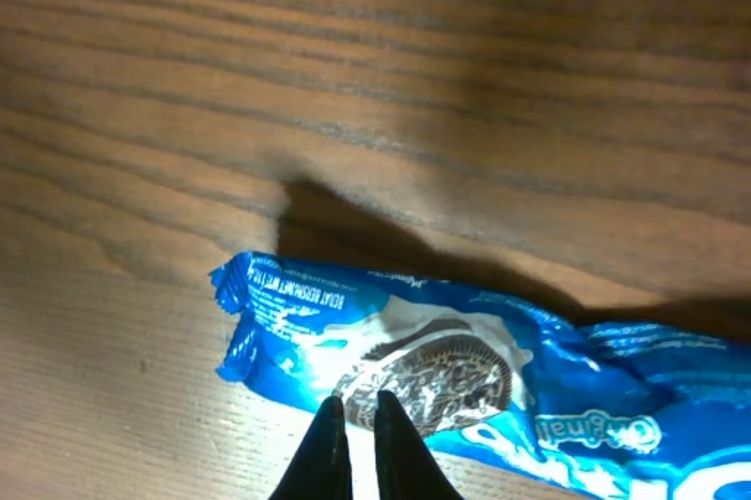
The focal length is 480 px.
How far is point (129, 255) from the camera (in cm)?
16.7
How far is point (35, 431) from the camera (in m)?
0.202
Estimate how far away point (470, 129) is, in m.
0.134
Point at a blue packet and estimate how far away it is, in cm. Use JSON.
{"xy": [651, 415], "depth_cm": 12.1}
